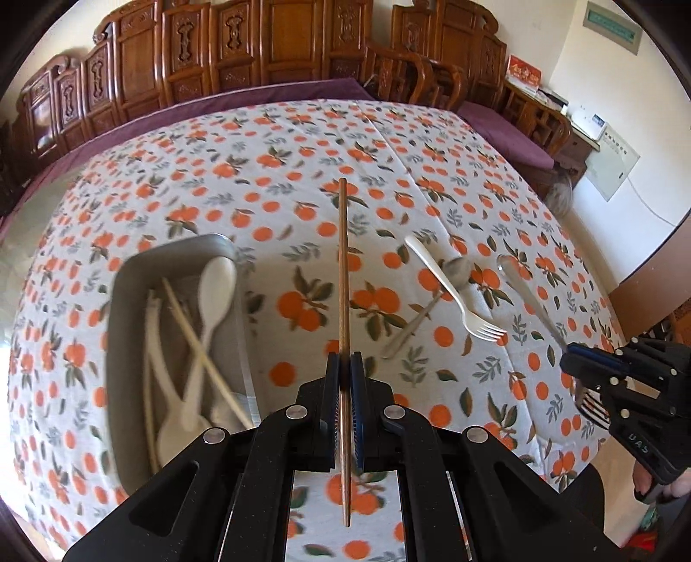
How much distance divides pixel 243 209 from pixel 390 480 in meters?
0.319

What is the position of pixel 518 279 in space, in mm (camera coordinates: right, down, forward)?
(218, -18, 285)

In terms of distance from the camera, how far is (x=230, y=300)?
0.752 feet

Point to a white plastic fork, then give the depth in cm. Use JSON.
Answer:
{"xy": [454, 294], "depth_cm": 25.5}

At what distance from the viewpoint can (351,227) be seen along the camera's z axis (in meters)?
0.293

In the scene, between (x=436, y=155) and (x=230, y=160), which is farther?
(x=436, y=155)

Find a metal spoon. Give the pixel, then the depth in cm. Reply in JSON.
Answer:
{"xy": [432, 303], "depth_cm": 25.4}

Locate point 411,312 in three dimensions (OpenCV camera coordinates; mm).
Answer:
(63, 18, 247)

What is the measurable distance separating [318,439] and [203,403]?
151mm

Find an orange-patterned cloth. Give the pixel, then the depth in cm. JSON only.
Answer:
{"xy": [302, 208], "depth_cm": 30.1}

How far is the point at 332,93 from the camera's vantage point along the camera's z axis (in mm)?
796

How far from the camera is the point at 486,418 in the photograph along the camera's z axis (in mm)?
200

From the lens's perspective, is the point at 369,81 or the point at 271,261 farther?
the point at 369,81

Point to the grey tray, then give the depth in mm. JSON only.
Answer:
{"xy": [130, 268], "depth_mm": 185}

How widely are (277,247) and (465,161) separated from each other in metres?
0.387

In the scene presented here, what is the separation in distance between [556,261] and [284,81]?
1.194 meters

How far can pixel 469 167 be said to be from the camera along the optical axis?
1.343 feet

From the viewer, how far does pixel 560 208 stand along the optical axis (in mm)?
1236

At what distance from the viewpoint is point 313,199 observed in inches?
12.21

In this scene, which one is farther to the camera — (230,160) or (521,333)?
(230,160)

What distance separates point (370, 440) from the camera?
0.070 meters

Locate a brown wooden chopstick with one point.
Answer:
[342,268]
